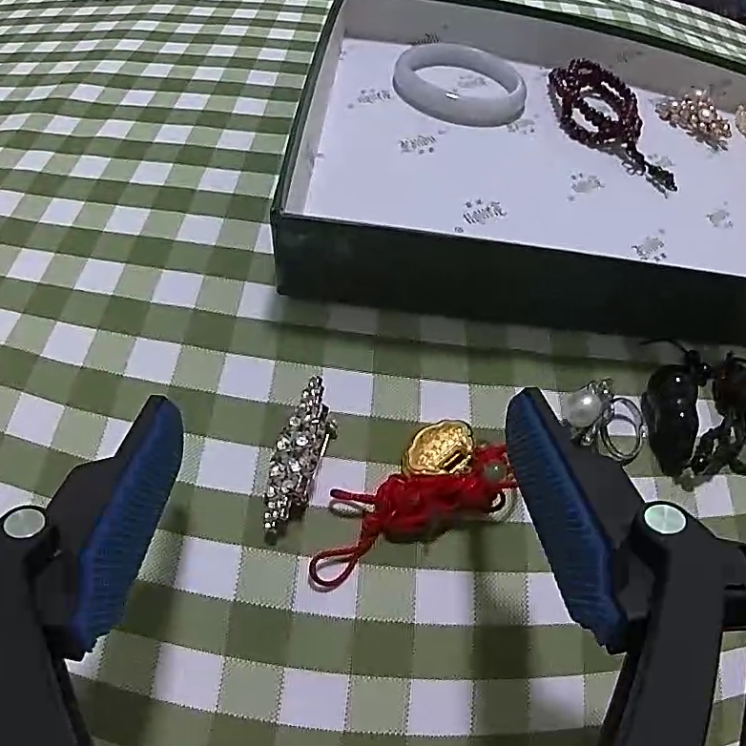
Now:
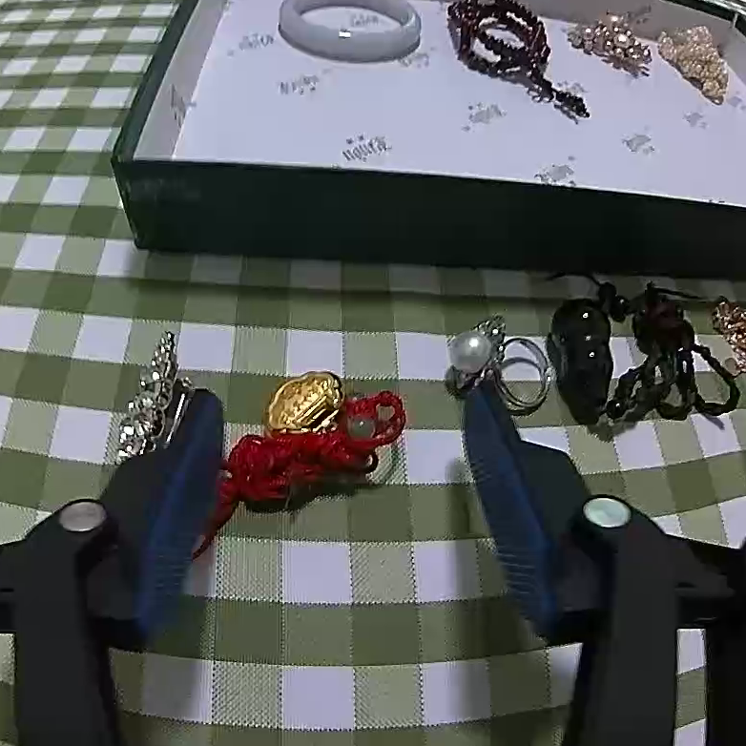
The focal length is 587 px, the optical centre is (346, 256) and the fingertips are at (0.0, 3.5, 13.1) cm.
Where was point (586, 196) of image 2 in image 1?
[677, 272]
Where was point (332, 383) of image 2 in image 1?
[465, 430]
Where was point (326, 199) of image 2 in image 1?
[456, 263]
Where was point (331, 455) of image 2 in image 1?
[467, 495]
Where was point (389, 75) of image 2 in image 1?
[499, 140]
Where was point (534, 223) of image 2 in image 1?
[631, 293]
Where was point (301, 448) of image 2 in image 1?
[441, 488]
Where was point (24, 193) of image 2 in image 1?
[156, 227]
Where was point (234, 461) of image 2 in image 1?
[380, 497]
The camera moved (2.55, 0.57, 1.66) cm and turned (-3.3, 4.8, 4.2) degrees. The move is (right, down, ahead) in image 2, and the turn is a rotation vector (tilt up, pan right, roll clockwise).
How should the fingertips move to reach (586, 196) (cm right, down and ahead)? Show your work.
In image 1: (677, 272)
Lens distortion: too large to triangulate
Depth by eye ≈ 15.1 cm
Right of the camera ≈ 6.6 cm
Down from the camera ≈ -1.7 cm
From the fingertips = (right, down, depth) - fingertips = (6.6, -1.7, 15.1) - (0.0, 3.5, 13.1) = (6.6, -5.2, 2.0) cm
Between the fingers? no
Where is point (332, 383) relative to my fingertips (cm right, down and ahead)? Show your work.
In image 1: (465, 430)
Lens distortion: too large to triangulate
Depth by eye ≈ 13.8 cm
Right of the camera = (x - centre x) * depth / focal length = (332 - 346) * 13.8 / 587 = -0.3 cm
Down from the camera = (y - centre y) * depth / focal length = (383 - 256) * 13.8 / 587 = 3.0 cm
From the fingertips = (right, down, depth) - fingertips = (-0.3, 3.0, 13.8) - (0.0, 3.5, 13.1) = (-0.3, -0.5, 0.7) cm
Between the fingers? maybe
